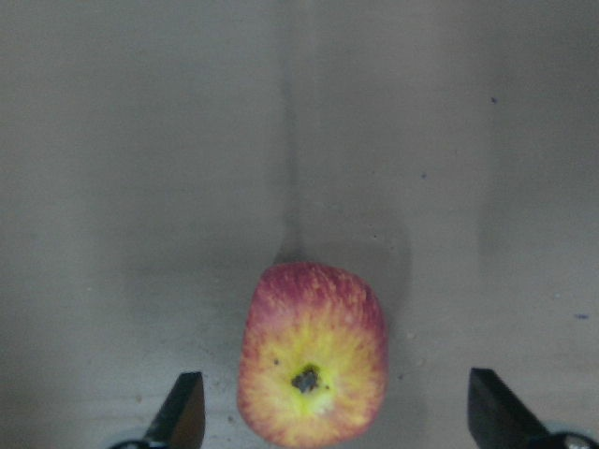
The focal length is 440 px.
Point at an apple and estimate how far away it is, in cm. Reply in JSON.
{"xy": [314, 365], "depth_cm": 15.0}
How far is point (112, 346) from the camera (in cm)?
21.7
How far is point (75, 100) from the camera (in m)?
0.211
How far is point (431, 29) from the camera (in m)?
0.204
